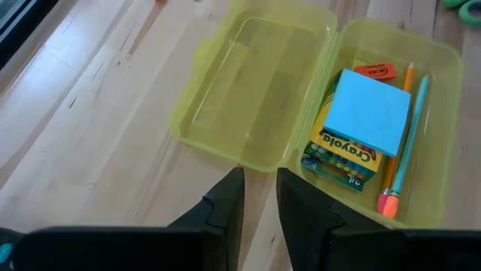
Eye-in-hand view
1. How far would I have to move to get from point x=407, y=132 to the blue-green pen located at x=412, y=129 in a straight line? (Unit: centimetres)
0.7 cm
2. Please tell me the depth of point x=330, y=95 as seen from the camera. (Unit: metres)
0.271 m
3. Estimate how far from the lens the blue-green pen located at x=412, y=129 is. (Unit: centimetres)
27.5 cm
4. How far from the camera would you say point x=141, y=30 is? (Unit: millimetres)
325 mm
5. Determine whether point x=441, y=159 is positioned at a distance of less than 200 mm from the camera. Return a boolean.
False
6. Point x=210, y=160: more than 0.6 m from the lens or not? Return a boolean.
False
